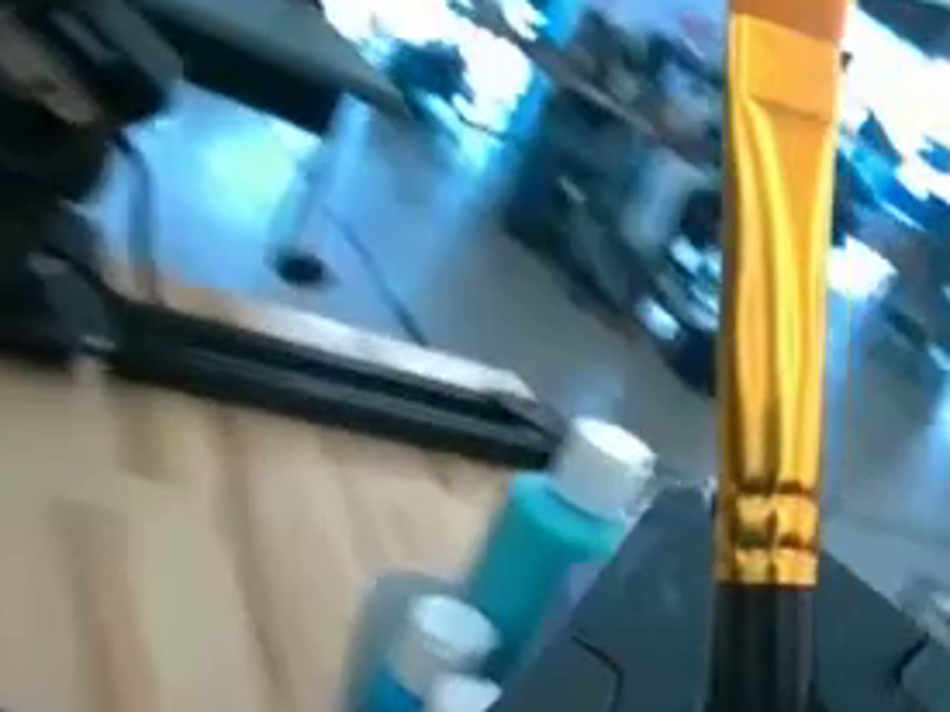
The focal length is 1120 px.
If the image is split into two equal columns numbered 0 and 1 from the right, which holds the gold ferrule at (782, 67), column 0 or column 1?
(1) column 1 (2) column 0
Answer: 2
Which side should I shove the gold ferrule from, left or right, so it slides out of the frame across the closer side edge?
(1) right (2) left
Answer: 2
